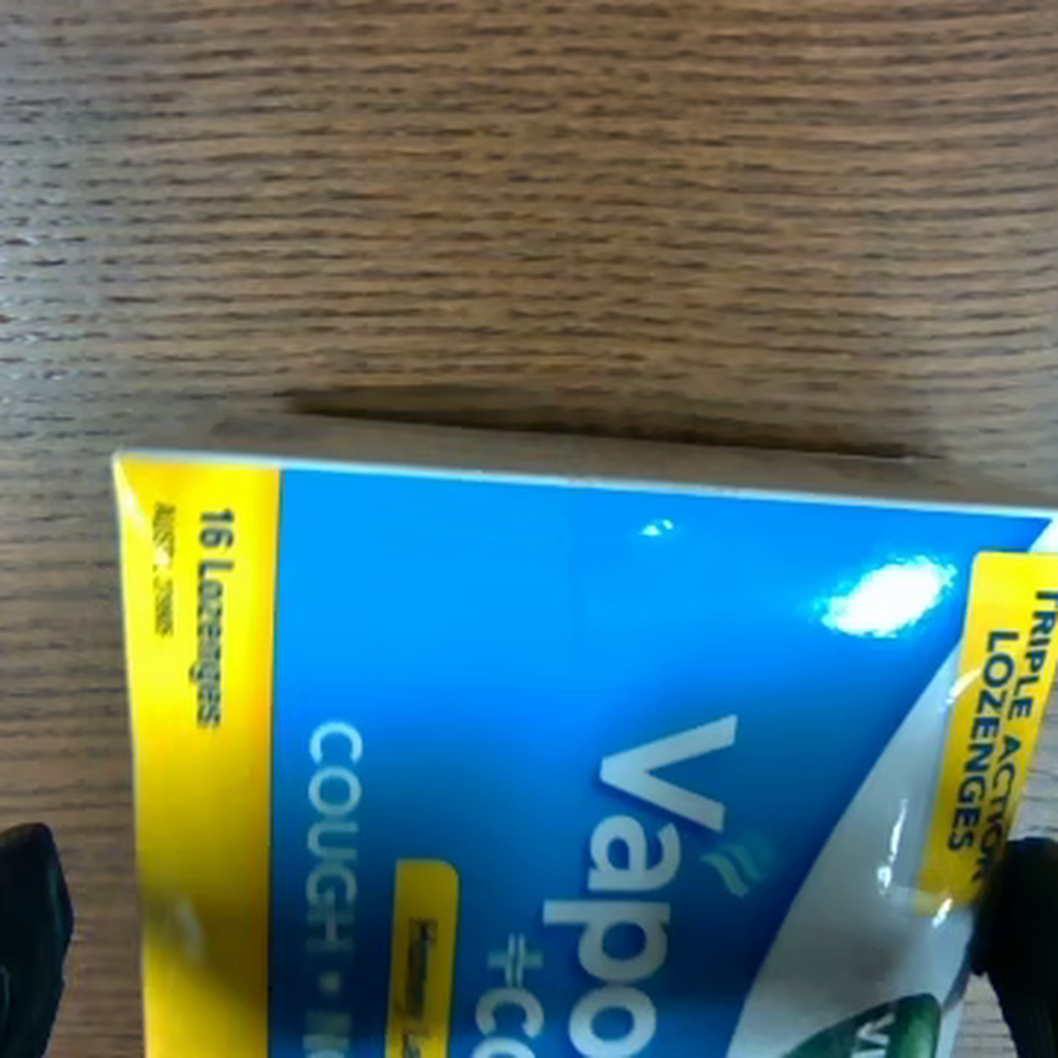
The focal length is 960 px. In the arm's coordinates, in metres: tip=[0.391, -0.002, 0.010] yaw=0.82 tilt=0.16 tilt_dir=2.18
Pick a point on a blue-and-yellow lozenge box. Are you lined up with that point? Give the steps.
Blue-and-yellow lozenge box: pixel (592, 695)
Spot straight below the gripper: (545, 875)
Offset right in the image: about 0.004 m
Offset up in the image: about 0.024 m
Image right, in the arm's axes = (cos(yaw), sin(yaw)) = (cos(0.82), sin(0.82)) = (0.682, 0.731)
Image up, in the arm's axes = (-sin(yaw), cos(yaw)) = (-0.731, 0.682)
Move = offset right * image right + offset up * image up = 0.004 * (0.682, 0.731) + 0.024 * (-0.731, 0.682) = (-0.015, 0.019) m
Goal = tip + move = (0.391, -0.002) + (-0.015, 0.019) = (0.376, 0.017) m
Length of the move = sqrt((-0.015)^2 + 0.019^2) = 0.024 m
Lined up (within 0.02 m)? 0.024 >= 0.02, so no
